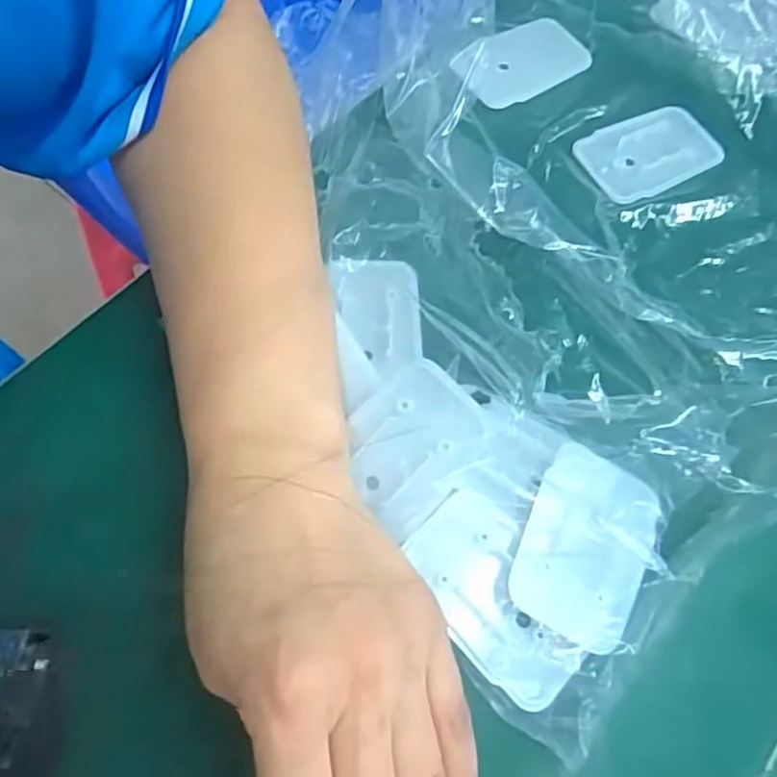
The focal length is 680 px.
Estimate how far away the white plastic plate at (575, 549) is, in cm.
23.9
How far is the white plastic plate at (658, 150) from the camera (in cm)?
33.5
